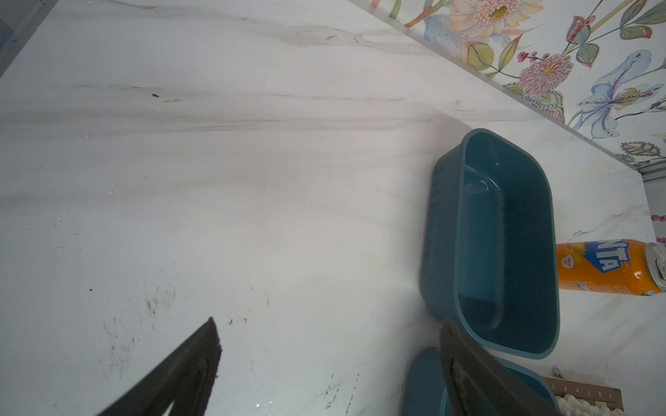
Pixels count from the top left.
Operator: Compare the depth of the spot at <67, 384> and the orange soda can located at <605, 266>. Which is farther?
A. the spot at <67, 384>
B. the orange soda can located at <605, 266>
Robot: B
Operator: Which is closest to the camera between the spot at <295, 186> and the spot at <143, 314>?
A. the spot at <143, 314>
B. the spot at <295, 186>
Robot: A
Operator: How far is it from the spot at <416, 172> over to the spot at <108, 138>?
A. 67.9 centimeters
B. 130.0 centimeters
C. 18.5 centimeters
D. 35.5 centimeters
Robot: D
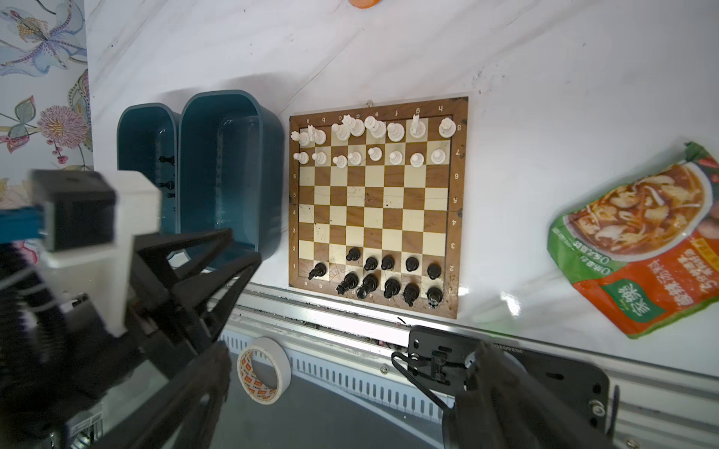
Operator: Compare the depth of the tape roll located at <264, 368> and the spot at <406, 201>. Which is farther?
A. the tape roll located at <264, 368>
B. the spot at <406, 201>
Robot: A
Operator: Which is closest to the camera between the spot at <547, 380> and the spot at <156, 421>?
A. the spot at <156, 421>
B. the spot at <547, 380>
Robot: A
Operator: How far is it from the spot at <406, 201> over to the tape roll located at <264, 368>?
A. 62.9 centimeters
B. 36.5 centimeters
C. 21.1 centimeters
Robot: B
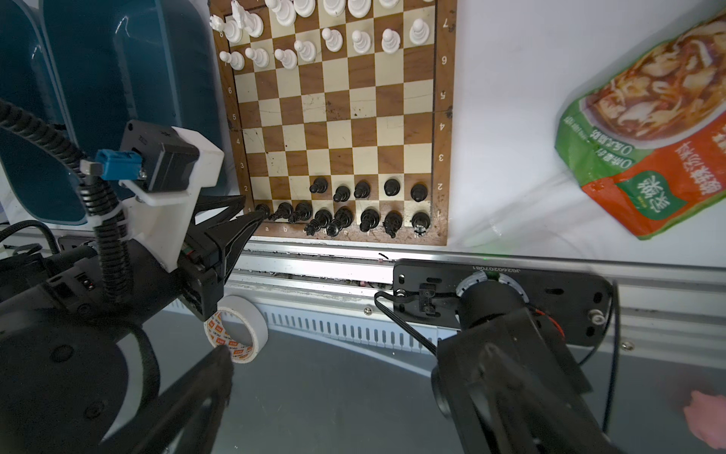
Operator: Compare the depth of the board located at <333, 118> and the spot at <269, 351>. Which is farther?
A. the board located at <333, 118>
B. the spot at <269, 351>
Robot: B
Operator: Which is closest to the camera between the spot at <573, 247> and the spot at <525, 326>?
A. the spot at <573, 247>
B. the spot at <525, 326>
Robot: B
Operator: How far is it from the board located at <333, 118> over to the spot at <573, 247>?
A. 87.4 centimeters
B. 25.5 centimeters
C. 13.8 centimeters
D. 47.2 centimeters
Robot: B
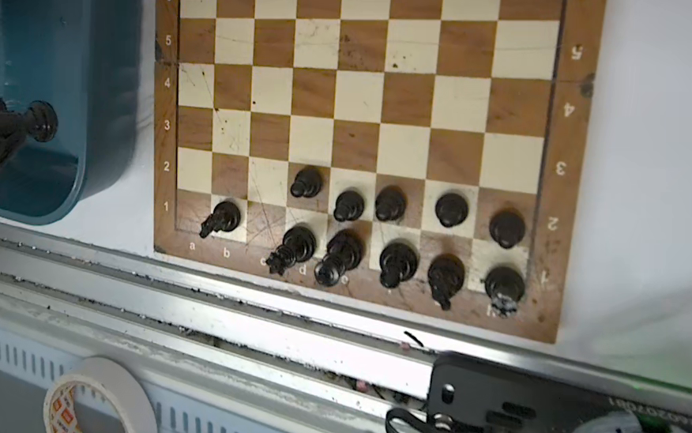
Operator: Compare the depth of the spot at <584, 168> and the black pawn located at <41, 118>. Which is farther?
A. the spot at <584, 168>
B. the black pawn located at <41, 118>
Robot: A
Operator: Which is closest to the camera between the spot at <428, 408> and the spot at <119, 379>?
A. the spot at <428, 408>
B. the spot at <119, 379>
Robot: A
Operator: How far is it from the black pawn located at <41, 118> over to the spot at <584, 168>?
A. 38.4 centimeters
B. 26.5 centimeters
Robot: B
